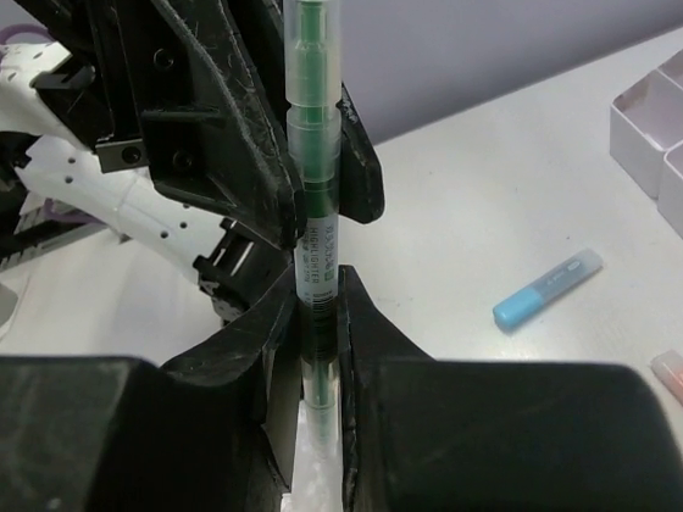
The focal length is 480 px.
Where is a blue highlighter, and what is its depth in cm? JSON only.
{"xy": [579, 267], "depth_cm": 46.2}
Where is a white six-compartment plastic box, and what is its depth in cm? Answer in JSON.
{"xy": [666, 116], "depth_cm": 48.3}
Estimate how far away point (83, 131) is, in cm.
26.9
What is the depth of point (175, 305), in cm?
63.9
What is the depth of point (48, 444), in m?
0.030
